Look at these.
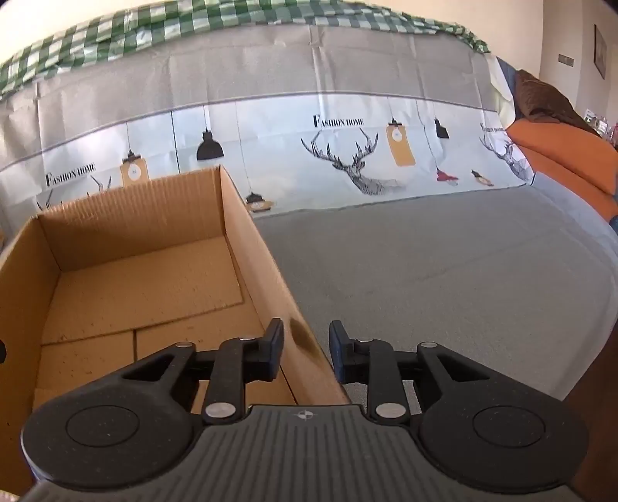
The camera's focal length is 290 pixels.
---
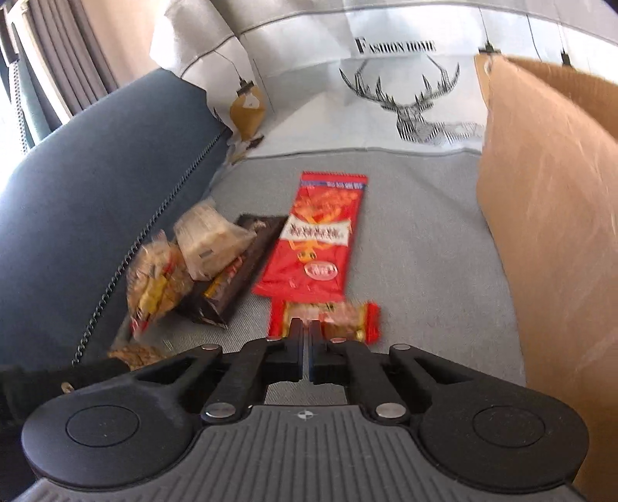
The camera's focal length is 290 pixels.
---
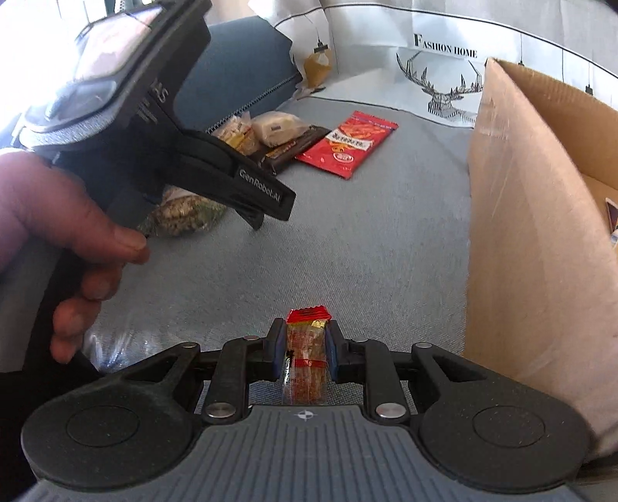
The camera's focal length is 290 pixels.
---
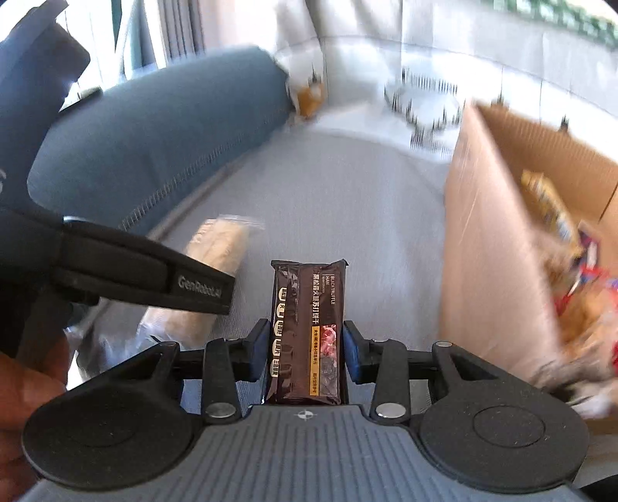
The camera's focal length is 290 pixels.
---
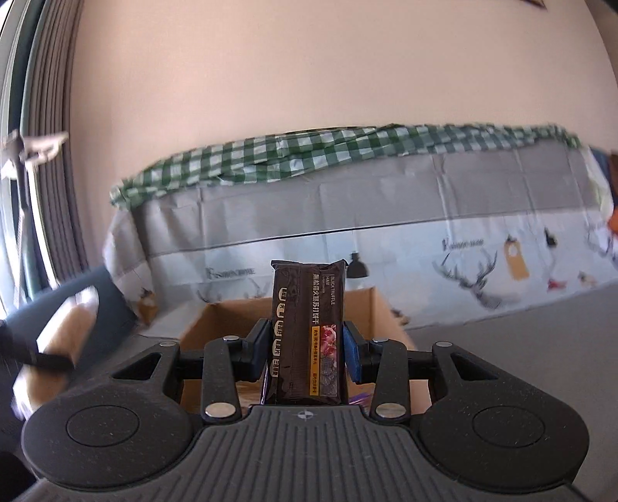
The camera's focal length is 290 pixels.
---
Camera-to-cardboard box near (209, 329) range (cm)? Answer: 44.6
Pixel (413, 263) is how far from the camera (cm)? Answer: 69.8
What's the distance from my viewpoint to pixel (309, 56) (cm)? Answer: 79.5
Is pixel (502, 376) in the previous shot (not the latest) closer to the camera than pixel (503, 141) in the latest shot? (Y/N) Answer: Y
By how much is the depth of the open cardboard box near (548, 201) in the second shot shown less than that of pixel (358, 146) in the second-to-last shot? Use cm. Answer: 32.1
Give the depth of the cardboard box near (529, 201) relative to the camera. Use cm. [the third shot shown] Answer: 10.0
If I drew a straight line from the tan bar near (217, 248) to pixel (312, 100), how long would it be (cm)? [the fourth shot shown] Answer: 48.1
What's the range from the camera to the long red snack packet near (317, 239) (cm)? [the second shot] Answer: 22.3
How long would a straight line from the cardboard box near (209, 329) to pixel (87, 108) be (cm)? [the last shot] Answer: 112.6
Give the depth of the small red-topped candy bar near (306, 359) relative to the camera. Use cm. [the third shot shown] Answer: 12.2
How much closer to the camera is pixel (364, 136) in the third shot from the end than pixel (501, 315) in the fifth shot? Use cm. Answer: 19.8
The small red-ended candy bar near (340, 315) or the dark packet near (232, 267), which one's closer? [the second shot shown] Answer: small red-ended candy bar
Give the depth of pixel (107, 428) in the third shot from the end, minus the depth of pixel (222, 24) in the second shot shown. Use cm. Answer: -27.4
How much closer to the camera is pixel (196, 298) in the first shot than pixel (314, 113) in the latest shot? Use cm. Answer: 52.9
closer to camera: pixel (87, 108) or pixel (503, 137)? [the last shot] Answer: pixel (503, 137)
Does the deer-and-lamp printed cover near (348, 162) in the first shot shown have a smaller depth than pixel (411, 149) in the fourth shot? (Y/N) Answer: N
